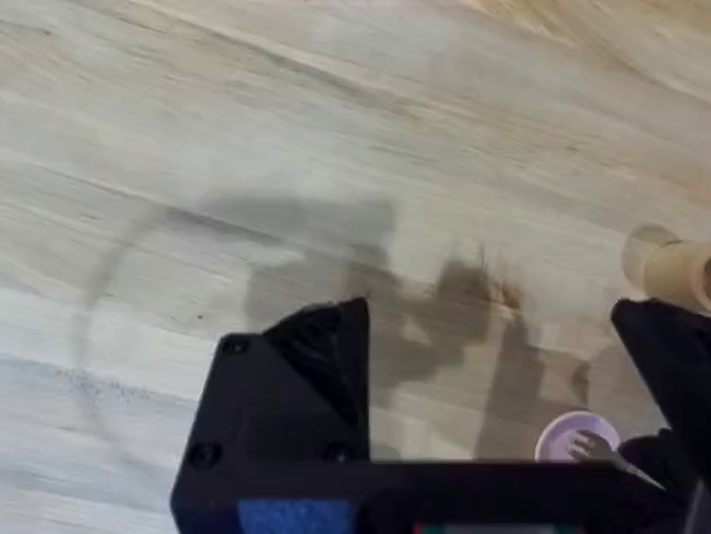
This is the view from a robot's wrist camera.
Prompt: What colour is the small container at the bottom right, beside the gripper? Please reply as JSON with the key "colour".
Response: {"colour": "light purple"}

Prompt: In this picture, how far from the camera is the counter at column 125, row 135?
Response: about 0.413 m

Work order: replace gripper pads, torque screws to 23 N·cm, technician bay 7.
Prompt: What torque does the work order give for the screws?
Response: The work order gives a torque of 23 N·cm.

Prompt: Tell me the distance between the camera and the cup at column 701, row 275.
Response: about 0.448 m

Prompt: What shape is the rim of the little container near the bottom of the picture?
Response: Its rim is round.

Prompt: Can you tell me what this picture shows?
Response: A black gripper is held over a pale wood-grain surface, with a small purple container, a fork and a tan cylindrical object on the right, and shadows across the surface.

